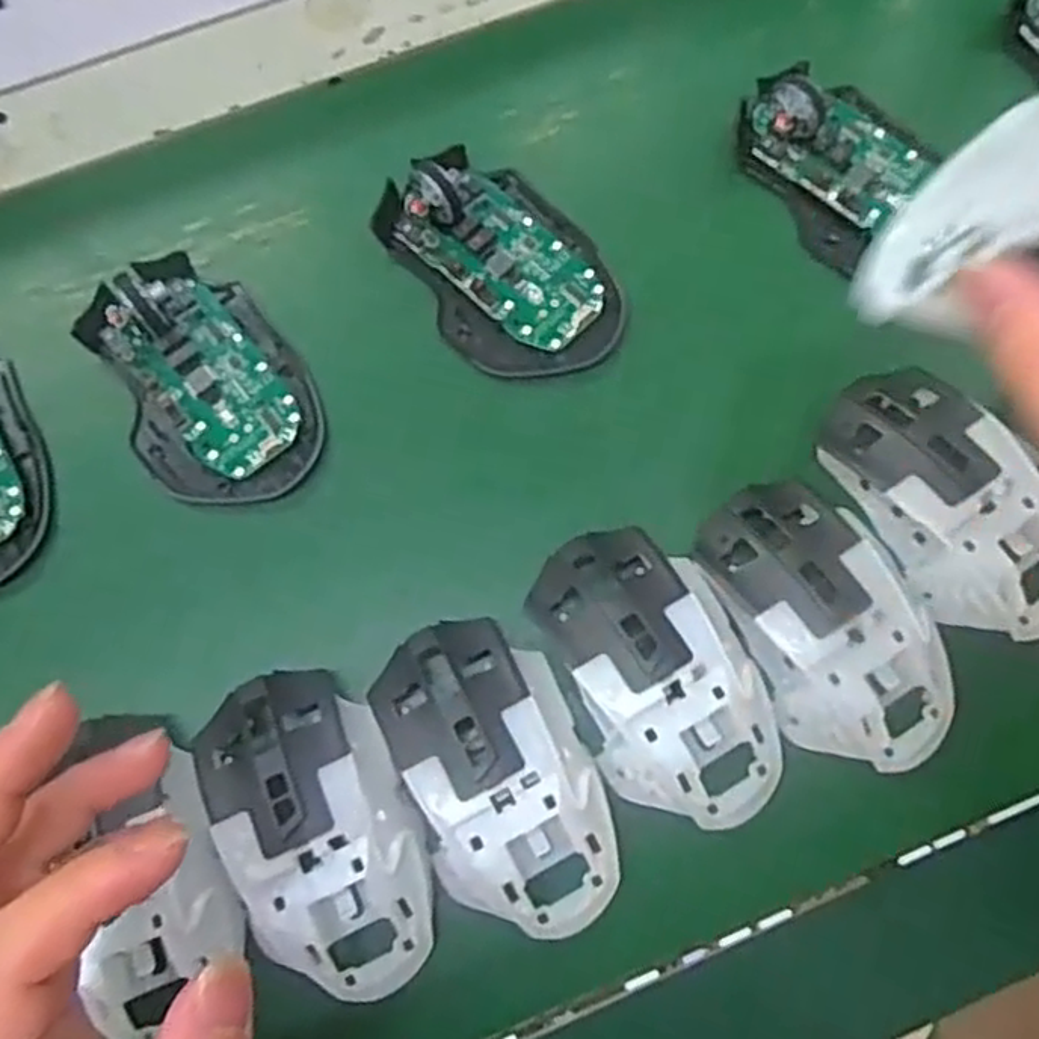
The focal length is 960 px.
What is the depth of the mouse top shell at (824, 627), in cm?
35.9
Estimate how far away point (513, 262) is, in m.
0.40
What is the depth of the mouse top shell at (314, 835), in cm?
33.8
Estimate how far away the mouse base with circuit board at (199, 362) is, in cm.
39.9
